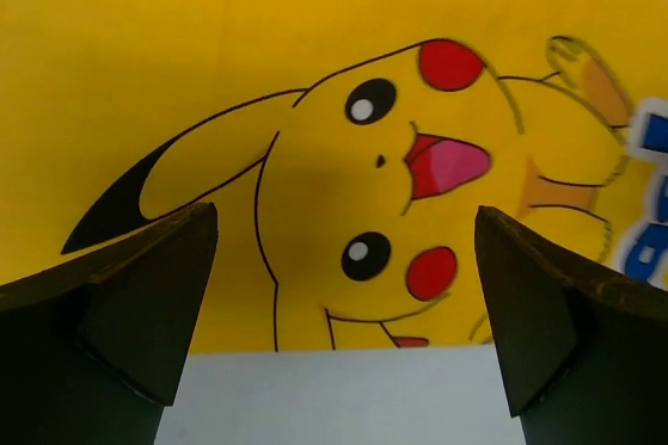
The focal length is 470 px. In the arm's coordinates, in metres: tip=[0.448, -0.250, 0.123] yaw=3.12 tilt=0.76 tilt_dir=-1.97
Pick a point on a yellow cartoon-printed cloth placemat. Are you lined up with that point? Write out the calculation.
Yellow cartoon-printed cloth placemat: at (351, 60)
Spot straight below the gripper: (285, 159)
Error right in the picture ≈ 0.036 m
Error up in the picture ≈ 0.051 m
Picture right, in the arm's axes = (cos(yaw), sin(yaw)) = (cos(3.12), sin(3.12)) = (-1.000, 0.022)
Picture up, in the arm's axes = (-sin(yaw), cos(yaw)) = (-0.022, -1.000)
Move = error right · picture right + error up · picture up = 0.036 · (-1.000, 0.022) + 0.051 · (-0.022, -1.000) = (-0.037, -0.050) m
Target = tip + move = (0.448, -0.250) + (-0.037, -0.050) = (0.411, -0.300) m
Length of the move = √((-0.037)² + (-0.050)²) = 0.062 m
Lined up (within 0.02 m)? 0.062 ≥ 0.02, so no
